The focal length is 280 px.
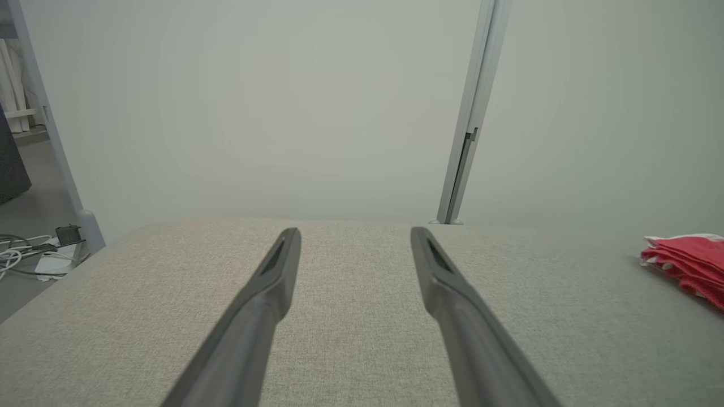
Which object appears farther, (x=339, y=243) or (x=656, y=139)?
(x=656, y=139)

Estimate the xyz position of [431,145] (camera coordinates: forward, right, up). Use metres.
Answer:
(0.697, 0.177, 0.130)

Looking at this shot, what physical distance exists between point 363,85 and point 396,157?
19.1 cm

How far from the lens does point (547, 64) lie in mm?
634

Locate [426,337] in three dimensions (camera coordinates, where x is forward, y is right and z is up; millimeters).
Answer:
(250, 59, -126)

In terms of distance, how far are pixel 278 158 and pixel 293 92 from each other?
16.0 cm

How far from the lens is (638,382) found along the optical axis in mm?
219

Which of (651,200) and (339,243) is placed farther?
(651,200)

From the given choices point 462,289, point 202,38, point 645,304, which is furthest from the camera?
point 202,38

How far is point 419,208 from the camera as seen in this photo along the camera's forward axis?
0.771 metres

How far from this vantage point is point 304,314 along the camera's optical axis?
26.7 centimetres

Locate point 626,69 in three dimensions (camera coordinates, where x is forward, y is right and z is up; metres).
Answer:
(0.636, 0.637, 0.310)

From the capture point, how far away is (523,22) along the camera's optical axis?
1.955 feet

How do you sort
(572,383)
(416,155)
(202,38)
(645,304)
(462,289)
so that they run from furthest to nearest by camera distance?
(416,155), (202,38), (645,304), (572,383), (462,289)

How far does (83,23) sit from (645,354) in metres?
0.985

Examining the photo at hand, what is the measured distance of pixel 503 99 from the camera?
666mm

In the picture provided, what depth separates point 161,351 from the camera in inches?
8.79

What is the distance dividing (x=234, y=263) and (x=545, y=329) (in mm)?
346

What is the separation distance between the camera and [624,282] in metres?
0.346

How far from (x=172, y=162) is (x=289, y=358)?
0.621m

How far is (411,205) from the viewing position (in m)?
0.764

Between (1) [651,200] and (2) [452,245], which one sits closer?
(2) [452,245]

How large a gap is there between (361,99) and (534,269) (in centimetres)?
47.7
